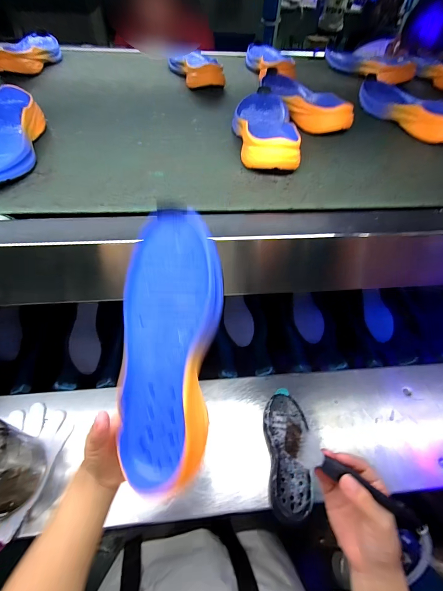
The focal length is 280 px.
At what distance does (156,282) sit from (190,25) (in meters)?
1.430

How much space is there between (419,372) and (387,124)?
555 mm

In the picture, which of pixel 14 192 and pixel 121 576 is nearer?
pixel 14 192

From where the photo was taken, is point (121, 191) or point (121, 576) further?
point (121, 576)

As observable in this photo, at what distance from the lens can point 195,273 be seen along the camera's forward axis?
0.251m

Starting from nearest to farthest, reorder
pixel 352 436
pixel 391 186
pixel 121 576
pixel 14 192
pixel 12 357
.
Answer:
pixel 14 192
pixel 391 186
pixel 121 576
pixel 352 436
pixel 12 357

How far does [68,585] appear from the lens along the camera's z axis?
10.81 inches

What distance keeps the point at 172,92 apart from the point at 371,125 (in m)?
0.403

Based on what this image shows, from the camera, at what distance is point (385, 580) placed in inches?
11.03

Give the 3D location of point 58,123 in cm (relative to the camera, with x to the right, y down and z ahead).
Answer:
(-27.2, -28.6, 46.6)

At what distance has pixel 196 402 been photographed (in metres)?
0.246

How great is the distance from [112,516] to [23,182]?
24.63 inches

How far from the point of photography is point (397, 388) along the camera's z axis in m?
0.649

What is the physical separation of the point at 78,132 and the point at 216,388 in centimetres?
54.3

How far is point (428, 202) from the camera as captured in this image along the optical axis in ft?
1.183

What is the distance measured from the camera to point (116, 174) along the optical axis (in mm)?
373

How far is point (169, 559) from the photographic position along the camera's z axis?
47.0 centimetres

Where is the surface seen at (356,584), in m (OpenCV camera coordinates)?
(0.142, 0.305, 0.295)

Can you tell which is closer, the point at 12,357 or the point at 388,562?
the point at 388,562

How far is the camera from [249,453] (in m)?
0.579

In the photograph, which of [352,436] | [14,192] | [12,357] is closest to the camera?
[14,192]

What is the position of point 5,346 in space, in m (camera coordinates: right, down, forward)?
(-0.526, 0.124, 0.683)

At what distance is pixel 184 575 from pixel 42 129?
2.295ft
